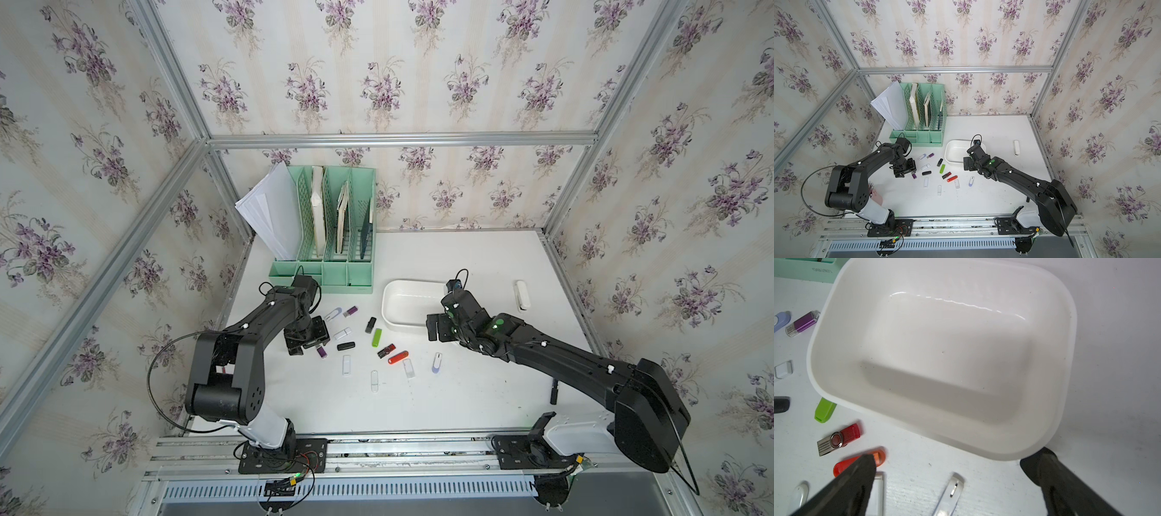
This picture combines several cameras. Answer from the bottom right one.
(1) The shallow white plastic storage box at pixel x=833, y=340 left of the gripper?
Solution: yes
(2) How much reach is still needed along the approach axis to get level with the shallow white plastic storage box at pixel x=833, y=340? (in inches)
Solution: 5.0 inches
